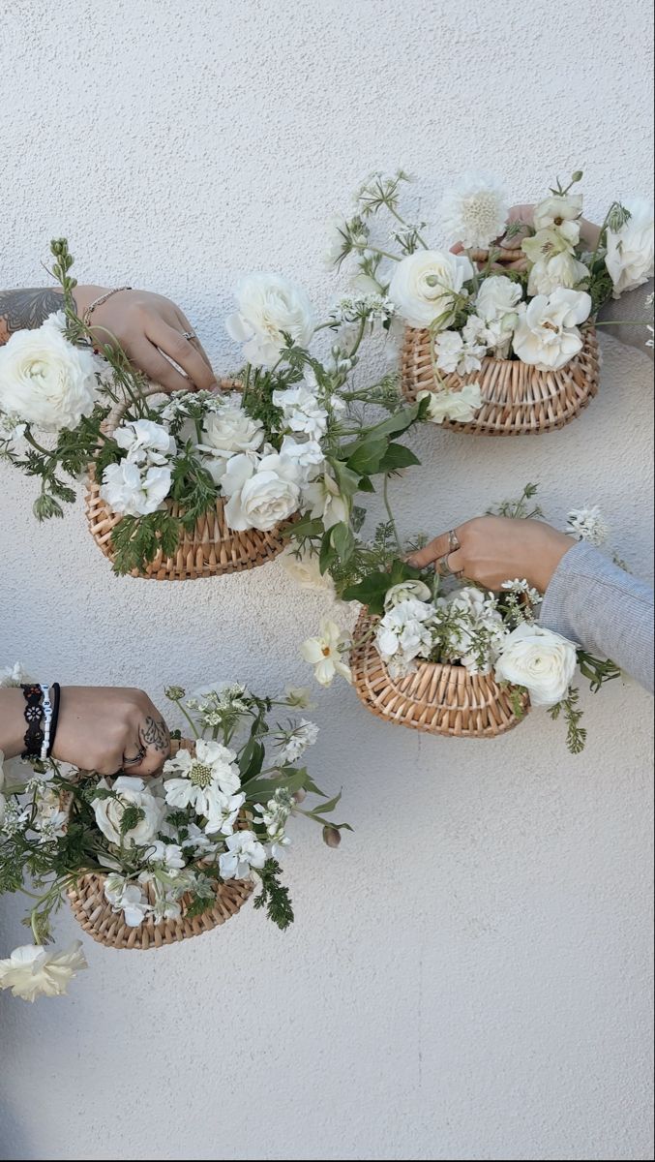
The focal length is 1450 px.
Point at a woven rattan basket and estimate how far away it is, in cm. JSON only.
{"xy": [148, 930], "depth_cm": 117.8}
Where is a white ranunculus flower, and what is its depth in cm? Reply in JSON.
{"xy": [270, 318], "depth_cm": 113.5}
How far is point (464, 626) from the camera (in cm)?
118.9
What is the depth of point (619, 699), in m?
1.443
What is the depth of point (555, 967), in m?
1.466
